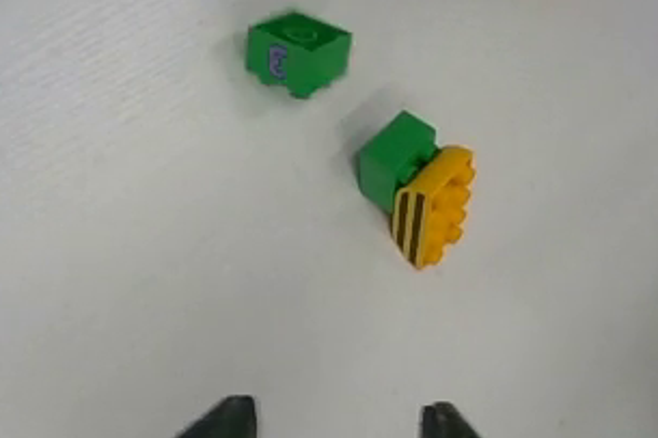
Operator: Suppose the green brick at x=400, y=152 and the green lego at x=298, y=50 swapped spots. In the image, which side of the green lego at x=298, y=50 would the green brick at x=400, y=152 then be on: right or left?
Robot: Left.
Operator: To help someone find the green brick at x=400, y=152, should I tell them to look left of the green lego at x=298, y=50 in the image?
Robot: No.
